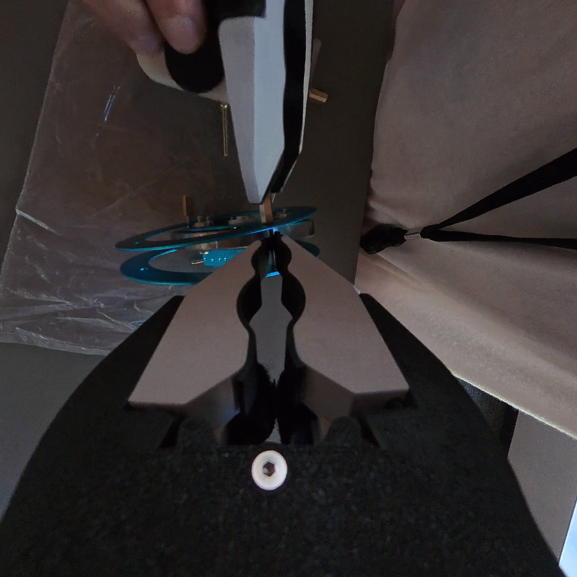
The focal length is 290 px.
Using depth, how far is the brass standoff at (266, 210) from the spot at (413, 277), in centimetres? I'd say 17.8 cm.
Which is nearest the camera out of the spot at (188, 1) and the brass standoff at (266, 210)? The spot at (188, 1) is in front.
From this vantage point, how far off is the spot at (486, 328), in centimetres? 23.1 cm from the camera.
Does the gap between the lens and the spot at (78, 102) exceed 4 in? Yes.
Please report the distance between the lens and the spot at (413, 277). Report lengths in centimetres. Its depth is about 26.6 cm.
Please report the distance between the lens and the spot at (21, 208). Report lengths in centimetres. Somewhere near 19.8 cm.
